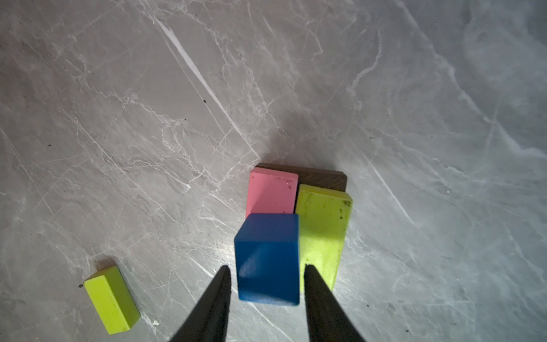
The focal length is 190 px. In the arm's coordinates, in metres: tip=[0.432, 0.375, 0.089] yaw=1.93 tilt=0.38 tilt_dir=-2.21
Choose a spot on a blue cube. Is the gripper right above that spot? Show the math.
Blue cube: pixel (266, 236)
Spot straight below the gripper: (265, 275)
Error right in the picture ≈ 0.001 m
Error up in the picture ≈ 0.019 m
Picture right, in the arm's axes = (cos(yaw), sin(yaw)) = (cos(1.93), sin(1.93)) = (-0.352, 0.936)
Picture up, in the arm's axes = (-sin(yaw), cos(yaw)) = (-0.936, -0.352)
Move = error right * picture right + error up * picture up = 0.001 * (-0.352, 0.936) + 0.019 * (-0.936, -0.352) = (-0.018, -0.006) m
Goal = tip + move = (0.432, 0.375) + (-0.018, -0.006) = (0.414, 0.369) m
Distance to move = sqrt((-0.018)^2 + (-0.006)^2) = 0.019 m
Lined up (within 0.02 m)? 0.019 < 0.02, so yes
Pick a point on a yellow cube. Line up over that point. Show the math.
Yellow cube: pixel (107, 290)
Spot straight below the gripper: (265, 275)
Error right in the picture ≈ -0.172 m
Error up in the picture ≈ -0.081 m
Picture right, in the arm's axes = (cos(yaw), sin(yaw)) = (cos(1.93), sin(1.93)) = (-0.352, 0.936)
Picture up, in the arm's axes = (-sin(yaw), cos(yaw)) = (-0.936, -0.352)
Move = error right * picture right + error up * picture up = -0.172 * (-0.352, 0.936) + (-0.081) * (-0.936, -0.352) = (0.136, -0.132) m
Goal = tip + move = (0.432, 0.375) + (0.136, -0.132) = (0.568, 0.243) m
Distance to move = sqrt(0.136^2 + (-0.132)^2) = 0.190 m
Lined up before the move (within 0.02 m)? 0.190 >= 0.02, so no
